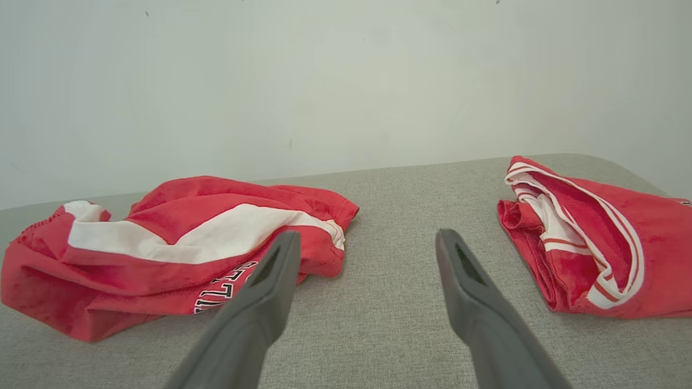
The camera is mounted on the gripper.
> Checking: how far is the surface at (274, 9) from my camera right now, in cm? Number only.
58.8
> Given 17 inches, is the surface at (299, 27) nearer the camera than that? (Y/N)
N.
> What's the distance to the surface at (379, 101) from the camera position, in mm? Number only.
631
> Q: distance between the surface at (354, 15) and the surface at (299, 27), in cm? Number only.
9.2
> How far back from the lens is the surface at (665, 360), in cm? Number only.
17.6
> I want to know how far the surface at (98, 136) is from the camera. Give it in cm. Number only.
70.0
